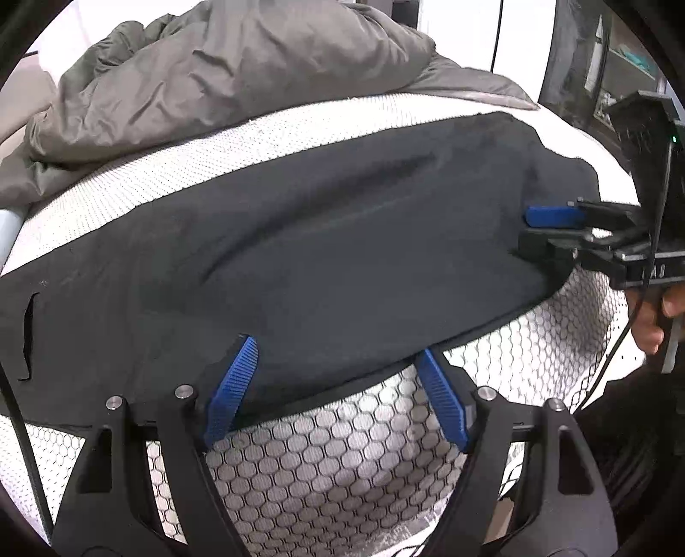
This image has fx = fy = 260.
In this picture, how far from the camera is the surface at <328, 109>? Tell me briefly.

Approximately 43.3 centimeters.

please estimate depth for the surface at <114, 207>
Tell me briefly.

27.0 centimeters or so.

closest to cam between the surface at <260, 94> and the surface at <420, 81>? Answer in a sentence.

The surface at <260, 94> is closest.

camera to the surface at <308, 57> distance pls
Tell me briefly.

37.0 centimeters.

